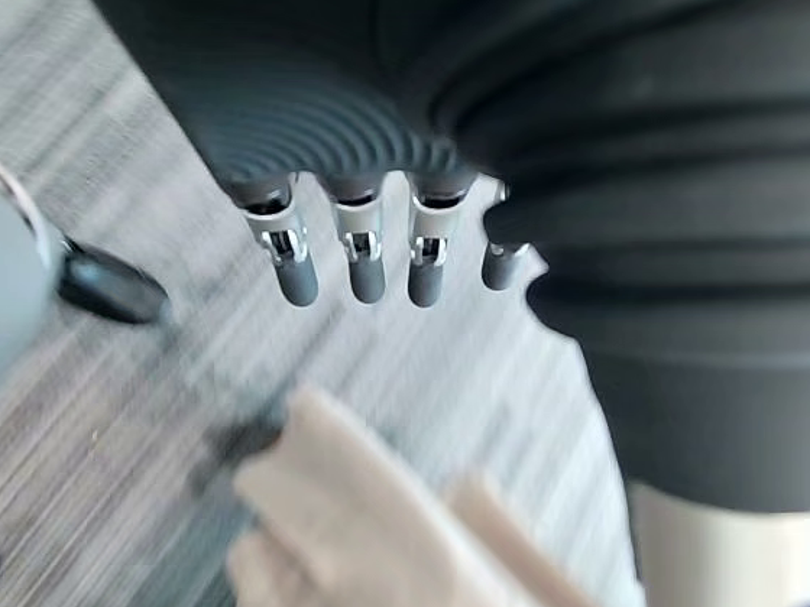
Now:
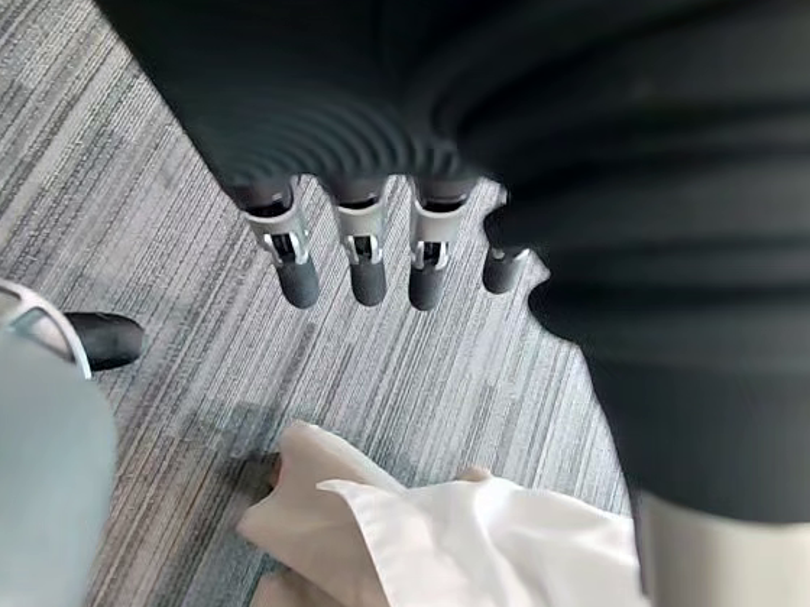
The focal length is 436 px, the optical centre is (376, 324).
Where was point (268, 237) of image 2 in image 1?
on the gripper
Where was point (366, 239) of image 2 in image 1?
on the gripper
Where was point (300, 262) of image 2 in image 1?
on the gripper
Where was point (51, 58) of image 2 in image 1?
hidden
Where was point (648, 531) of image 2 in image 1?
on the gripper
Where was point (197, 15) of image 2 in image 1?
on the gripper
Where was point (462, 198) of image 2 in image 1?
on the gripper
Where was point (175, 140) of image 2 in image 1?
hidden
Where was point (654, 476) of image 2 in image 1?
on the gripper
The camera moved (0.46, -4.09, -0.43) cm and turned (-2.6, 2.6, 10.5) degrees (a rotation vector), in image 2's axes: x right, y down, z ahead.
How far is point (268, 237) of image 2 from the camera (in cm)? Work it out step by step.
Same point in image 1: it moves with the camera, so can't triangulate
Depth by eye ≈ 13.5 cm
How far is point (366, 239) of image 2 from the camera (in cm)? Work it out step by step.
Same point in image 1: it moves with the camera, so can't triangulate
Depth by eye ≈ 15.3 cm
